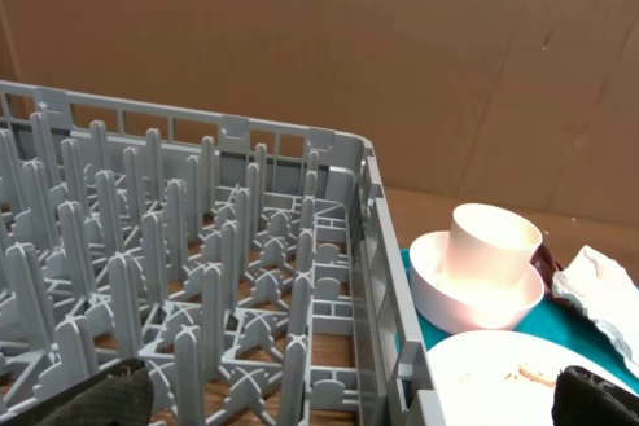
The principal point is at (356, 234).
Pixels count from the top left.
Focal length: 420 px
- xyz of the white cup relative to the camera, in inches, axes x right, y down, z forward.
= [4.8, -0.3, 14.6]
